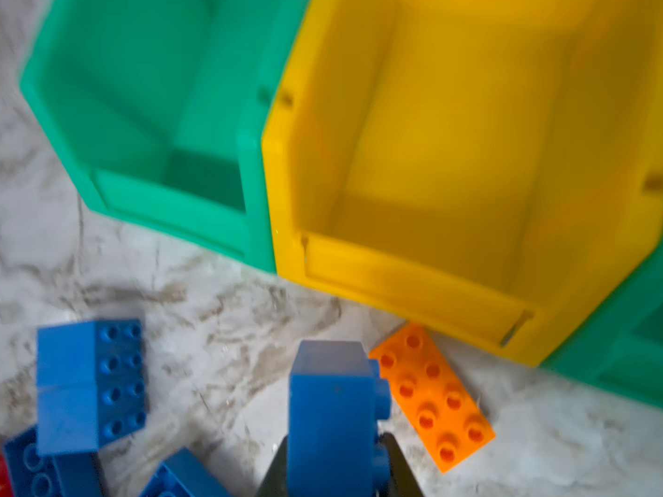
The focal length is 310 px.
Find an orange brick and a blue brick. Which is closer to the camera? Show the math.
Orange brick: at (431, 397), depth ≈ 15.7 cm
Blue brick: at (328, 407), depth ≈ 7.1 cm
Compare the depths: 7.1 < 15.7
Answer: blue brick
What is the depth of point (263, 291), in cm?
18.9
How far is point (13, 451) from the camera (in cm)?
18.4
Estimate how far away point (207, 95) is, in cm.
21.5
